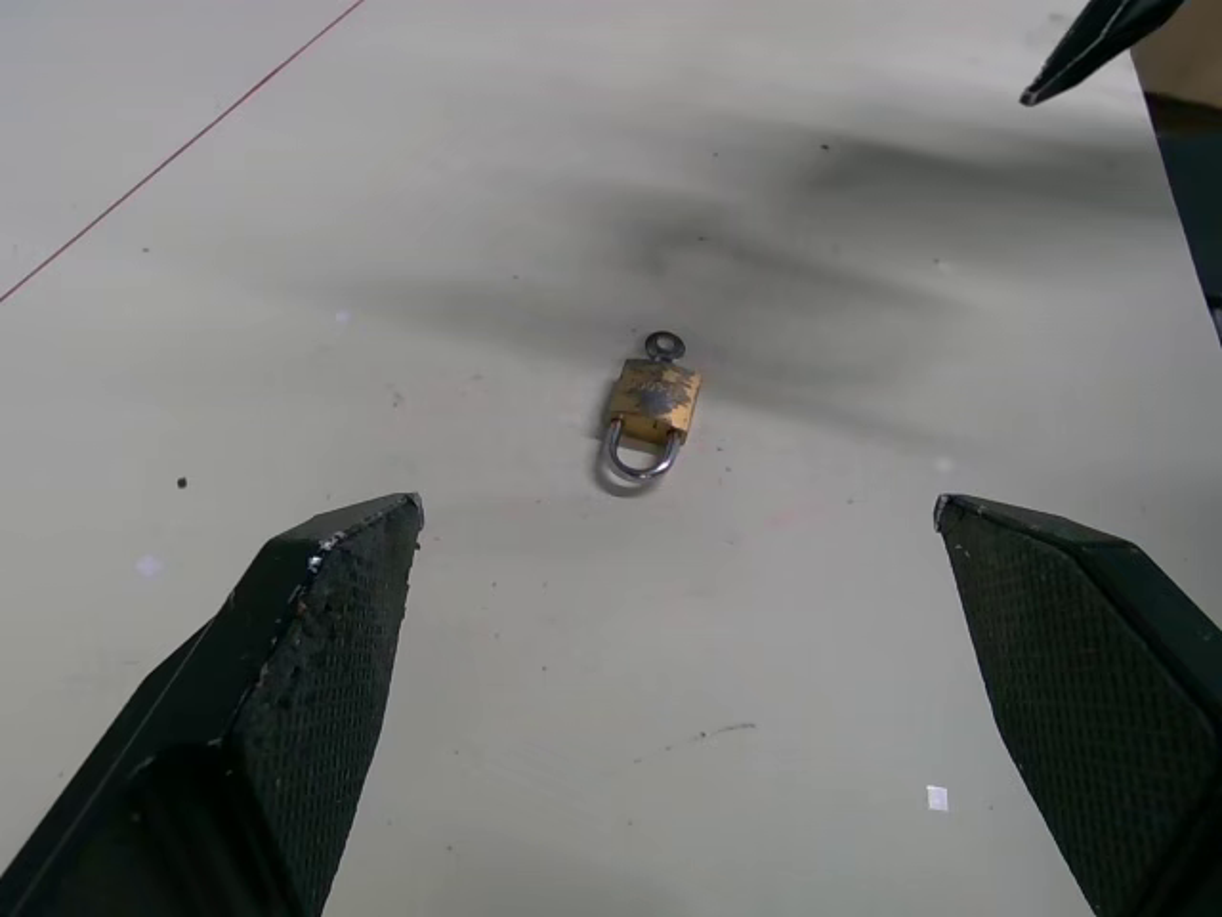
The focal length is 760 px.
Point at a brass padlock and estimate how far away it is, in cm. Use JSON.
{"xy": [652, 405], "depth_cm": 20.3}
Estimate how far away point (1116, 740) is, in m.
0.07
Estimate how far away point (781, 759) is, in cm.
15.6
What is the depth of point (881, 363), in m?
0.23
